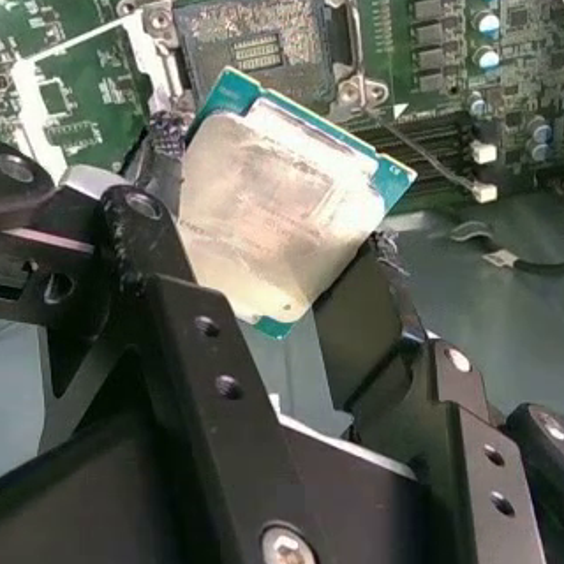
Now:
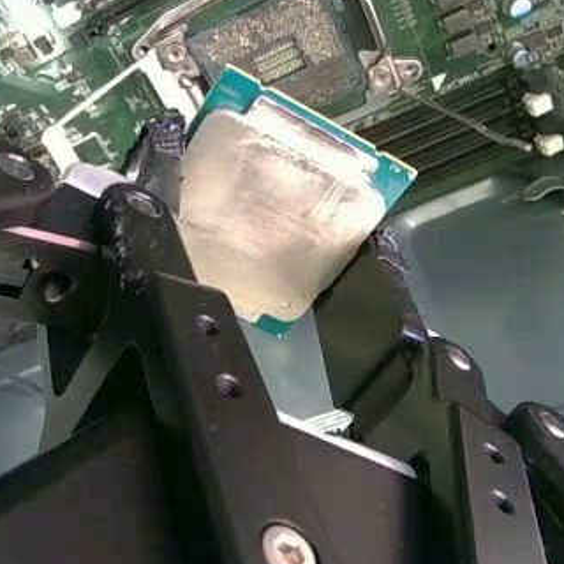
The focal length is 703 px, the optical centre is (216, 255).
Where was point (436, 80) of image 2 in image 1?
[397, 108]
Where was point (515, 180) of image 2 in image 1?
[445, 219]
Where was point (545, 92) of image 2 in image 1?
[491, 143]
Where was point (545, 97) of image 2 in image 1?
[491, 148]
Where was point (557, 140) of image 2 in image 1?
[491, 189]
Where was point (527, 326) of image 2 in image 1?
hidden
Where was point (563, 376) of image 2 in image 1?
hidden
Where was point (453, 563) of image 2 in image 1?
on the gripper
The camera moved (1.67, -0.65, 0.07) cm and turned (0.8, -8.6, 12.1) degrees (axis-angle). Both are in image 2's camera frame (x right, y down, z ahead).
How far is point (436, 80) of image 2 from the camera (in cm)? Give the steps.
Match in image 1: (397, 108)
Lens distortion: small
Corrected for the turn = (397, 108) rotated by (-0.8, 8.6, -12.1) degrees = (477, 64)
Disparity in x = 477 − 436 = 41 px
Pixels from centre = 477 − 216 = 261 px
Depth = (focal length × move right − pixels from centre × move ahead) / disparity = (703 × 1.67 − 261 × 0.07) / 41 = (1174.01 − 18.27) / 41 = 1155.74 / 41 = 28.2 cm
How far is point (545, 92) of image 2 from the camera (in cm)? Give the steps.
Match in image 1: (491, 143)
Lens distortion: small
Corrected for the turn = (491, 143) rotated by (-0.8, 8.6, -12.1) degrees = (588, 75)
Disparity in x = 588 − 545 = 43 px
Pixels from centre = 588 − 216 = 372 px
Depth = (focal length × move right − pixels from centre × move ahead) / disparity = (703 × 1.67 − 372 × 0.07) / 43 = (1174.01 − 26.04) / 43 = 1147.97 / 43 = 26.7 cm
